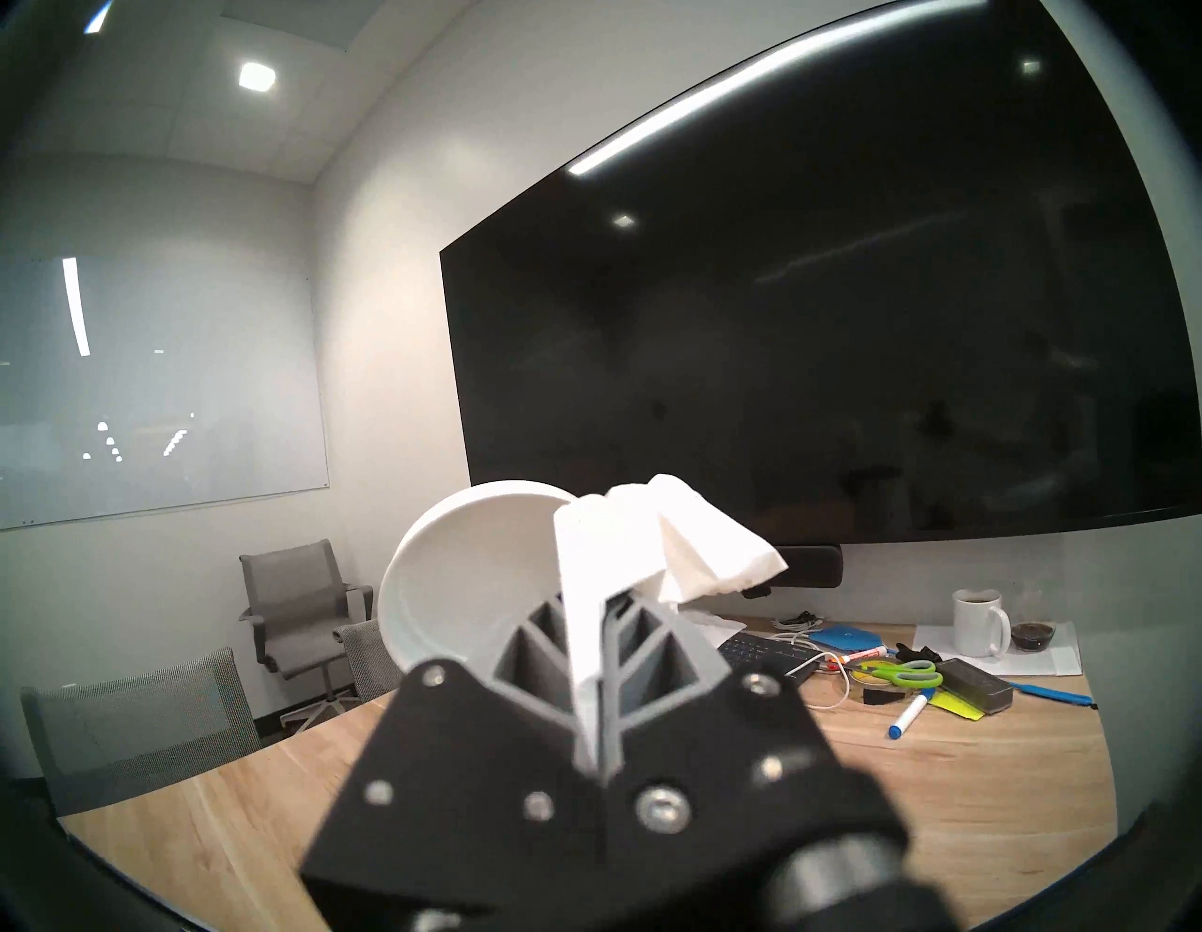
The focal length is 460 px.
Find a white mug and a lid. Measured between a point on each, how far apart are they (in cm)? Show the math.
White mug: at (974, 629), depth ≈ 65.6 cm
Lid: at (477, 561), depth ≈ 30.7 cm
Gap in the image plane ≈ 72.8 cm
Depth gap = 65.6 − 30.7 = 34.9 cm
Distance = √(gap in the image plane² + depth gap²) = √(72.8² + 34.9²) = 80.7 cm
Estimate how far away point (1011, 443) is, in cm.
60.2
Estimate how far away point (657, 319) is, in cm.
95.9
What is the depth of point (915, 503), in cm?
70.3
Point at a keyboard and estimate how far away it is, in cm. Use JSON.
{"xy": [744, 648], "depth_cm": 83.4}
